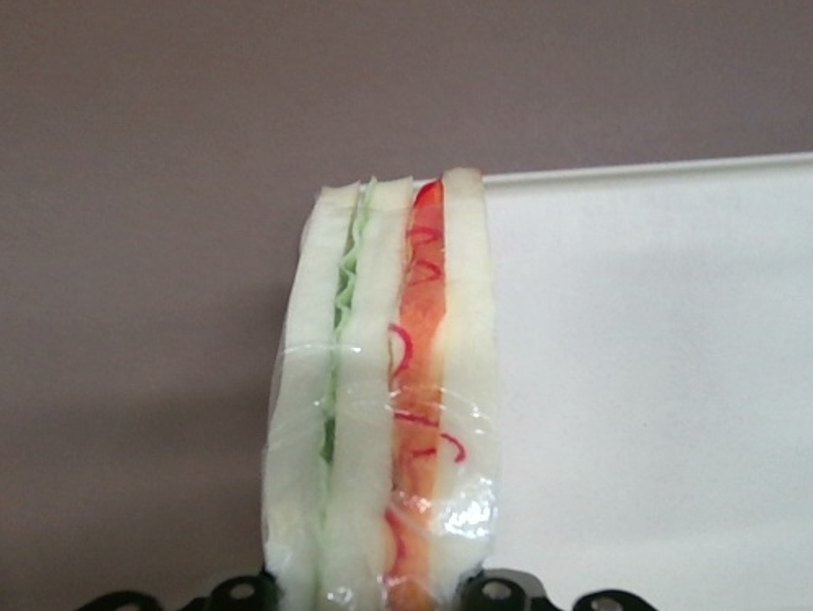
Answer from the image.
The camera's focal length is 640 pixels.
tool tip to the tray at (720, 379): 0.248 m
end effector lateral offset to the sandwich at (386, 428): 0.003 m right
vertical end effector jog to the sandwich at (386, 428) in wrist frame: 0.038 m up
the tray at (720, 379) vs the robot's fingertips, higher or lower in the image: higher
